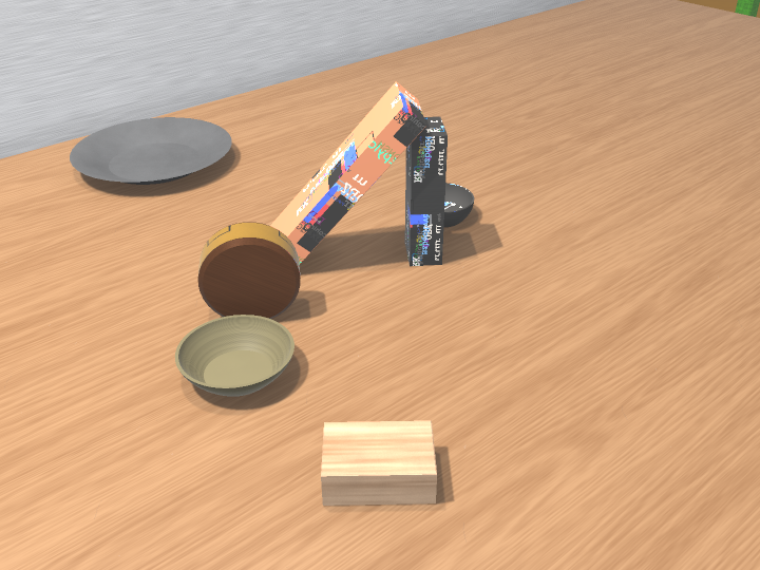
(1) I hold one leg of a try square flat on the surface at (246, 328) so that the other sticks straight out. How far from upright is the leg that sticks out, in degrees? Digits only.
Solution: 55
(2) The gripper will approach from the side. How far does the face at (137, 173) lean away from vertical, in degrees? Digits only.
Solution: 90
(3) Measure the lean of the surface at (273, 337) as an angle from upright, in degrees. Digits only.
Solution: 36
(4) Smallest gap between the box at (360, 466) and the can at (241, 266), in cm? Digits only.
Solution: 16
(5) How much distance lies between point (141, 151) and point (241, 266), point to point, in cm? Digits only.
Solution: 41
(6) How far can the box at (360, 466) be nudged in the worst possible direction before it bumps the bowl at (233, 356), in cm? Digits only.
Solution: 7
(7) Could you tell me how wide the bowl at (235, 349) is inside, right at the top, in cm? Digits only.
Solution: 9
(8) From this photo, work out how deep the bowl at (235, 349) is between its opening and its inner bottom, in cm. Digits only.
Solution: 2
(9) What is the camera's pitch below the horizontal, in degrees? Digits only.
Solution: 34
